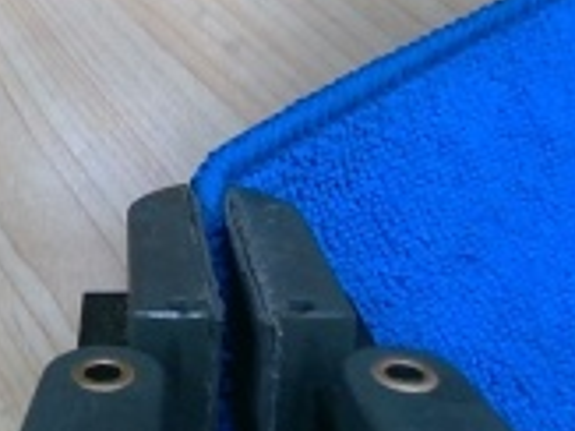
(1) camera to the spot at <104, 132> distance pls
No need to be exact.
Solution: ~8 in
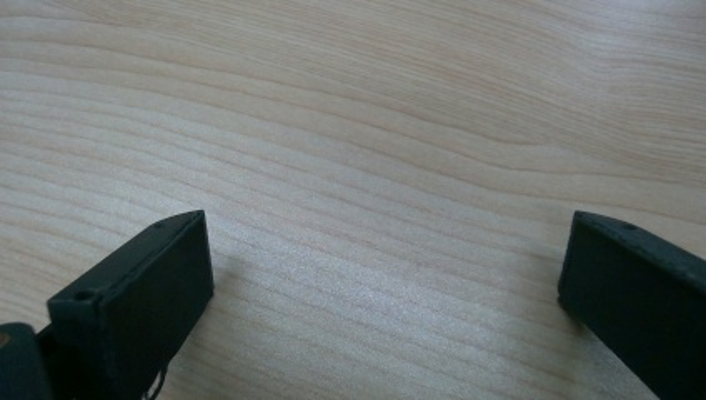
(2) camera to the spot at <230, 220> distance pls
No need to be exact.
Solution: ~4 in
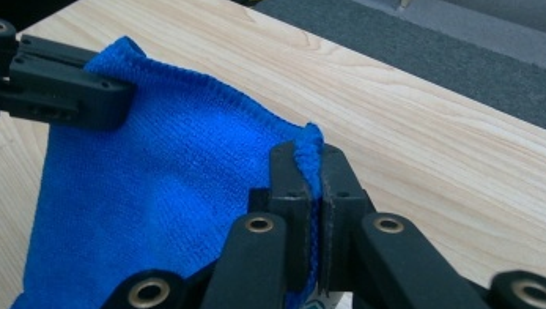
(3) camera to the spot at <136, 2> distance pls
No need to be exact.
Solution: ~16 in
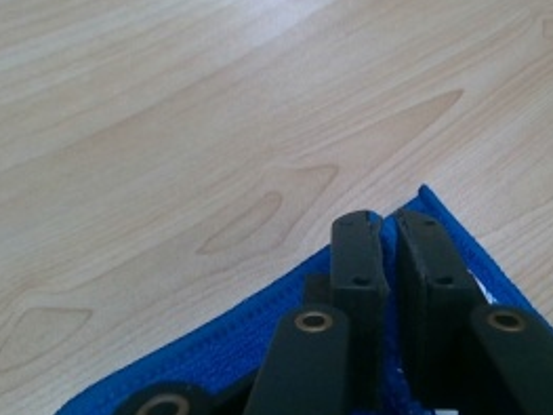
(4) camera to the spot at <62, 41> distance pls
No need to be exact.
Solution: ~8 in
